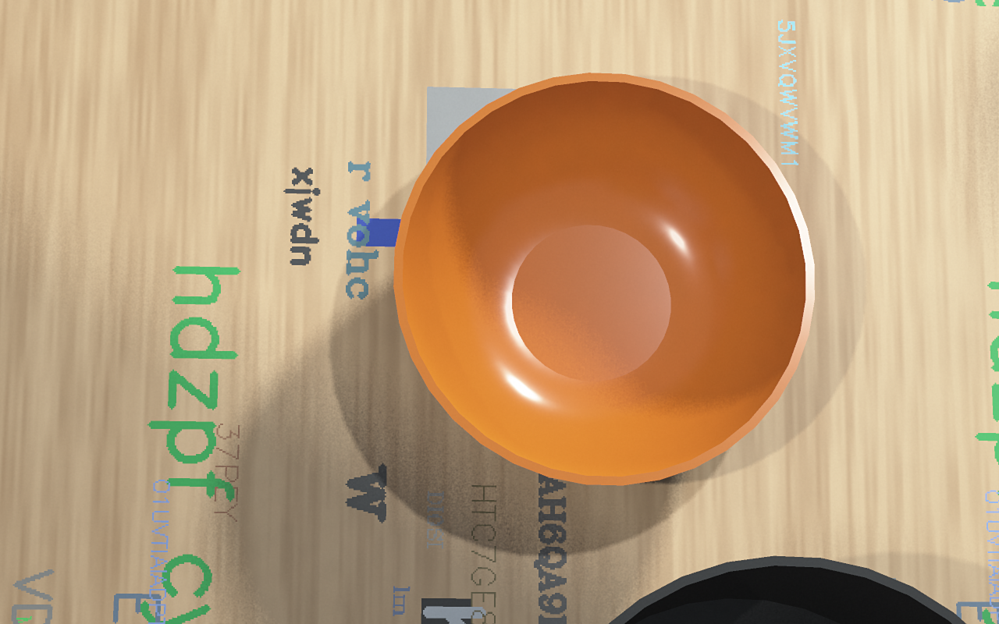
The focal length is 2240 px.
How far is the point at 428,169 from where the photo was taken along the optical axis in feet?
2.485

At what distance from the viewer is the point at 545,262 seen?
31.43 inches

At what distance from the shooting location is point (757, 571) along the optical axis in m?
0.699

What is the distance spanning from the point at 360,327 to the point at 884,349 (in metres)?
0.188

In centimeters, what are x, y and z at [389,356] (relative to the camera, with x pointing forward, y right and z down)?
(79.2, -3.9, 1.6)

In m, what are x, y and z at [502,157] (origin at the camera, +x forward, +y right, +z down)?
(0.785, 0.001, -0.054)

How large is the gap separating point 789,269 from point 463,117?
0.133 m

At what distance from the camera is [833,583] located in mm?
713

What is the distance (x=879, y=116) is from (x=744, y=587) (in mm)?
190

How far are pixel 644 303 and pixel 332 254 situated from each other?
0.113 meters

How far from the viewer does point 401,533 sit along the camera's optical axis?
77.9 cm

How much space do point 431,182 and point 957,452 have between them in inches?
8.34

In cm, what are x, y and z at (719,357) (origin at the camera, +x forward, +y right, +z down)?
(78.6, 7.7, 1.6)

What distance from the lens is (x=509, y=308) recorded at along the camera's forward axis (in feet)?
2.604

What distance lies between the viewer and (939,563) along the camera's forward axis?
78.9cm

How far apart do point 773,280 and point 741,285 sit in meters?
0.014

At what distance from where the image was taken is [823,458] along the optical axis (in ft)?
2.606

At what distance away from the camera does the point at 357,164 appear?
2.642 feet
